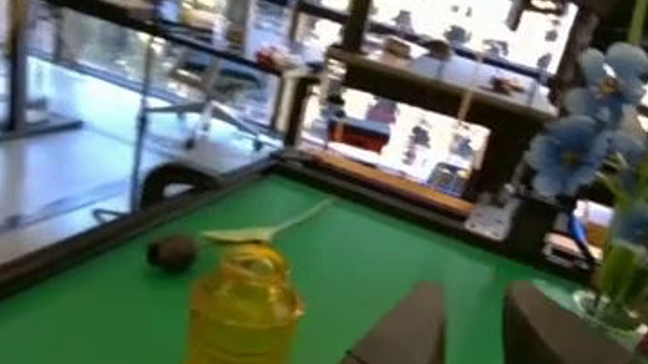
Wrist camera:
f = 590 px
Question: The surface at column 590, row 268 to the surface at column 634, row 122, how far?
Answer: 54.7cm

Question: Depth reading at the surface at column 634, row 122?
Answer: 23.5cm

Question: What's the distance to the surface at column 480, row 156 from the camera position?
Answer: 111.1cm

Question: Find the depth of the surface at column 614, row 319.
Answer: 30.8cm

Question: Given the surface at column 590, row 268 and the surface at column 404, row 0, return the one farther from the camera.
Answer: the surface at column 404, row 0

